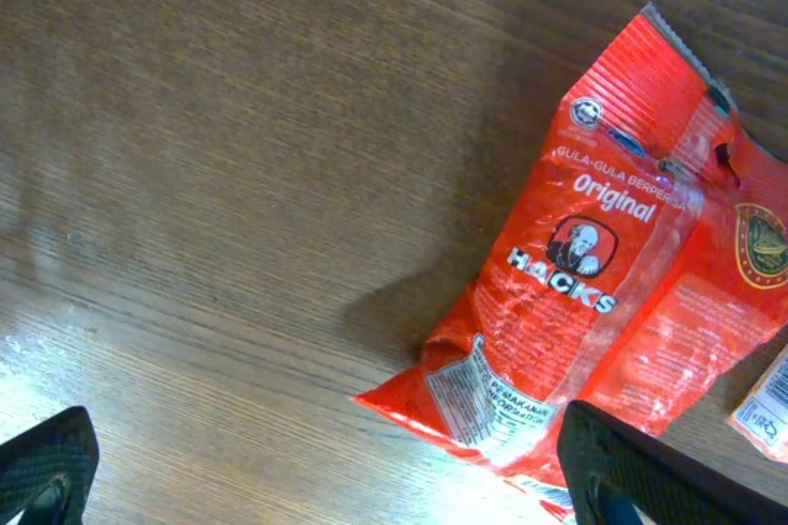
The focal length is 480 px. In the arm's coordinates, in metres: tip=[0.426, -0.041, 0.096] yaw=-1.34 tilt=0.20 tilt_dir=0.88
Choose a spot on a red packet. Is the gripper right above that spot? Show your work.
Red packet: at (593, 292)
Going straight down, the gripper lands at: (359, 272)
Gap right in the picture: about 0.071 m
Gap up in the picture: about 0.011 m (as if seen from straight overhead; perspective puts the point's pixel below the landing spot)
Picture right, in the arm's axes = (cos(yaw), sin(yaw)) = (cos(-1.34), sin(-1.34)) = (0.229, -0.973)
Picture up, in the arm's axes = (-sin(yaw), cos(yaw)) = (0.973, 0.229)
Move = gap right * picture right + gap up * picture up = 0.071 * (0.229, -0.973) + 0.011 * (0.973, 0.229) = (0.027, -0.067) m
Target = tip + move = (0.426, -0.041) + (0.027, -0.067) = (0.453, -0.108) m
Length of the move = sqrt(0.027^2 + (-0.067)^2) = 0.072 m
Lined up (within 0.02 m)? 0.072 >= 0.02, so no
